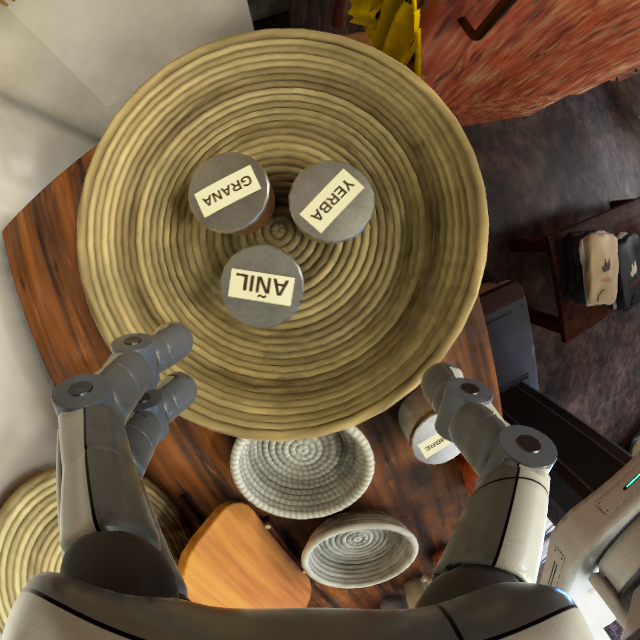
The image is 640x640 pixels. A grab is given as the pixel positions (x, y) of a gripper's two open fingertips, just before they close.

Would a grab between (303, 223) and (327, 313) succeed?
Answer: No

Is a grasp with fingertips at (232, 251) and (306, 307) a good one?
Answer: Yes

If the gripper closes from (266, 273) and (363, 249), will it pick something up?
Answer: No

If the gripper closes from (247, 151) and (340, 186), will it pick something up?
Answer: No

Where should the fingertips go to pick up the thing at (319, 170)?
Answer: [[282, 188], [376, 226]]

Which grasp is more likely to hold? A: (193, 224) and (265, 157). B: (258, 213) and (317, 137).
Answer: A

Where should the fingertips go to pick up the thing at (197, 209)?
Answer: [[205, 237], [268, 160]]

